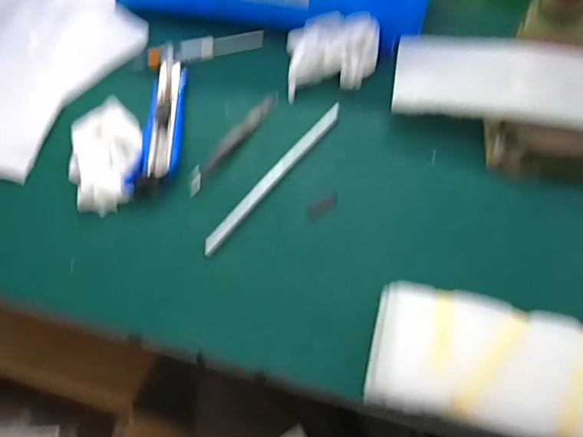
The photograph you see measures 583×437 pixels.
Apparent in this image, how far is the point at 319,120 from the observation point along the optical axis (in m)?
0.441

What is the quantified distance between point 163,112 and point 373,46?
0.219 meters

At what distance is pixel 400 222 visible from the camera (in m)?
0.449

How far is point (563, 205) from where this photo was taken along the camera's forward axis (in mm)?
377

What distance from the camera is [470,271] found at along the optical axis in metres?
0.448

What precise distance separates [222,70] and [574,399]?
41.8 centimetres

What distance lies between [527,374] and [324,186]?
0.221 meters

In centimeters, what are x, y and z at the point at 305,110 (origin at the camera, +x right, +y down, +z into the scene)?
(1.4, -10.7, 45.0)

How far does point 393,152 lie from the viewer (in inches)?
16.88

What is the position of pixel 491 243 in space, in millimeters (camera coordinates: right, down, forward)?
(188, 23, 430)

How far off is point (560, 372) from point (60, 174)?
43.6 centimetres

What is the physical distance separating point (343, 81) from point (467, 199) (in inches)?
6.57

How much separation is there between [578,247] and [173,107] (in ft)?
1.246

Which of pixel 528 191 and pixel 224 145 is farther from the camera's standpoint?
pixel 224 145

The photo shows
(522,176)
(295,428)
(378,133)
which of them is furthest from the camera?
(295,428)

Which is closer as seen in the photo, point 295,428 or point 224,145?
point 224,145

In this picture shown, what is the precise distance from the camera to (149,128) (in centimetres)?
42.0

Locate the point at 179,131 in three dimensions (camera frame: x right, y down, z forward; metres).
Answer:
(-0.105, -0.082, 0.431)

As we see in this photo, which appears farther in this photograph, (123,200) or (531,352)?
(123,200)

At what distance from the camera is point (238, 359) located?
379 millimetres

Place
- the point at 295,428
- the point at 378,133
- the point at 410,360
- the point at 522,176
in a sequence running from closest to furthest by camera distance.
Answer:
the point at 410,360, the point at 522,176, the point at 378,133, the point at 295,428

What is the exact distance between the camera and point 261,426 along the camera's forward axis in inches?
19.18

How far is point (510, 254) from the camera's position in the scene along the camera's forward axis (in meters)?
0.423
